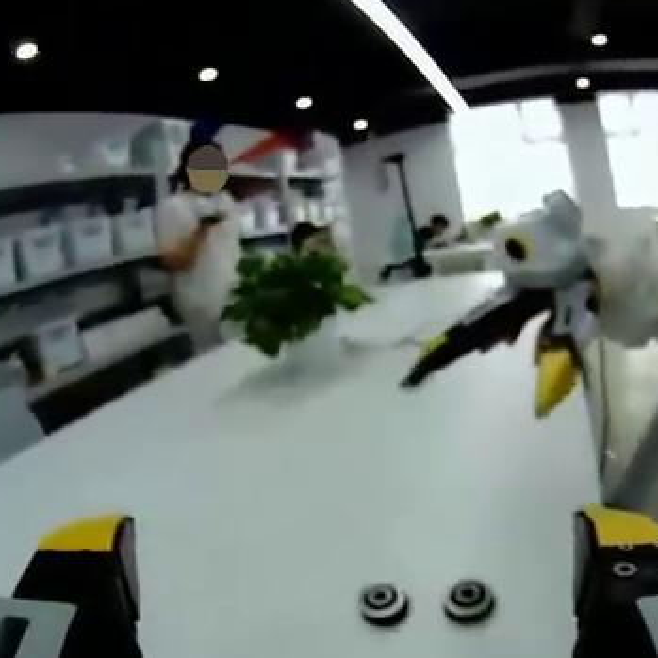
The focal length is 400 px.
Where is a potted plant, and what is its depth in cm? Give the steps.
Pixel: (287, 293)
Edge pixels: (243, 339), (335, 252)
Span in pixels = √((335 − 243)² + (339 − 252)²) = 127 px
Physical span ≈ 29.7 cm
Distance from the camera = focal length × physical span / span in pixels = 400 × 29.7 / 127 = 93.5 cm
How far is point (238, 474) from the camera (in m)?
0.569
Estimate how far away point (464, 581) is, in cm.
28.7
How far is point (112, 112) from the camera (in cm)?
240.1
